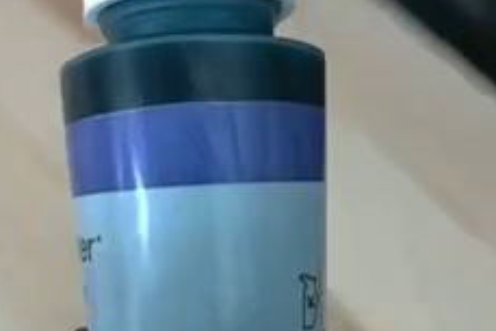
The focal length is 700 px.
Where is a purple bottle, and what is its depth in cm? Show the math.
Location: (196, 265)
Opposite edges: (78, 245), (325, 240)
Span in pixels = √((325 − 78)² + (245 − 240)²) = 247 px
Actual span ≈ 2.8 cm
Depth = focal length × actual span ÷ span in pixels = 700 × 2.8 ÷ 247 = 7.9 cm
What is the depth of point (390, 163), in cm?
24.1
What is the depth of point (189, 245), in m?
0.07
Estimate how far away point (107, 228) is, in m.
0.08
